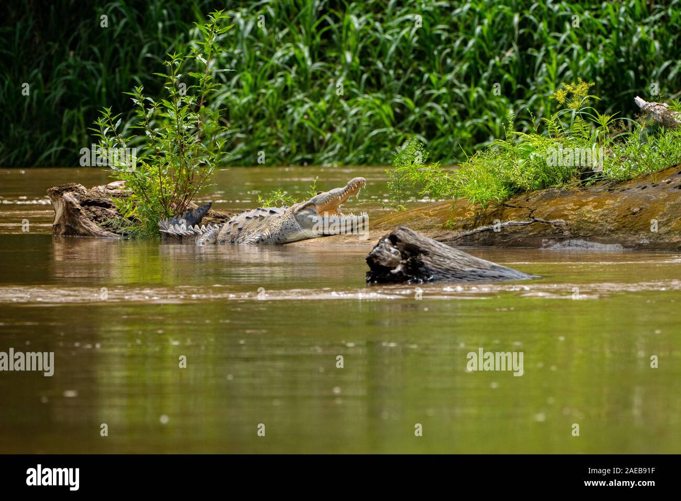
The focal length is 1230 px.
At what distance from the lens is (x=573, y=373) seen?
17.3 ft

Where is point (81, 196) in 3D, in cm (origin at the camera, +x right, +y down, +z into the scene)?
(-284, -60, 1350)

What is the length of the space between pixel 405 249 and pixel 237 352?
2.76m

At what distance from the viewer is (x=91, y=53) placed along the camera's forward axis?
28375 millimetres

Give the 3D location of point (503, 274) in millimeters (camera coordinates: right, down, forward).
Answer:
(1116, 167, 8391)

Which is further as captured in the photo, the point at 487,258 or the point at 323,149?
the point at 323,149

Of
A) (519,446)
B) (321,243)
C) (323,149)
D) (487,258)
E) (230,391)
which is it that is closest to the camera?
(519,446)

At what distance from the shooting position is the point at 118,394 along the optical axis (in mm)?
4953

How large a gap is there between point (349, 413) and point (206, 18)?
25.0 m

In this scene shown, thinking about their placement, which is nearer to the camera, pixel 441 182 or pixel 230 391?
pixel 230 391

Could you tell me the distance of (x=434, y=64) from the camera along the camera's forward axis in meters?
25.5

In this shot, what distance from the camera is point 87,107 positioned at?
26750 millimetres

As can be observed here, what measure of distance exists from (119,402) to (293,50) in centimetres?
2196

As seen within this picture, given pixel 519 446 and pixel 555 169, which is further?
pixel 555 169

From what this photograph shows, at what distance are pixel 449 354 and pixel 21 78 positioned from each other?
24049 millimetres

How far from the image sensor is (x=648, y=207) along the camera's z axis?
1069 centimetres

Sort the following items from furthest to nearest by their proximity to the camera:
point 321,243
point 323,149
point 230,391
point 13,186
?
point 323,149 → point 13,186 → point 321,243 → point 230,391

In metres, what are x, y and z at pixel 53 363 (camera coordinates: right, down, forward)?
(-1.31, 0.51, 5.59)

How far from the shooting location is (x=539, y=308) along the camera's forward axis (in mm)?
7070

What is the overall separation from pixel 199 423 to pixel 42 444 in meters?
0.57

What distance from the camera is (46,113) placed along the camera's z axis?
27094 millimetres

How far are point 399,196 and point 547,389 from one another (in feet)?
27.0

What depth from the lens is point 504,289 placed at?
7895mm
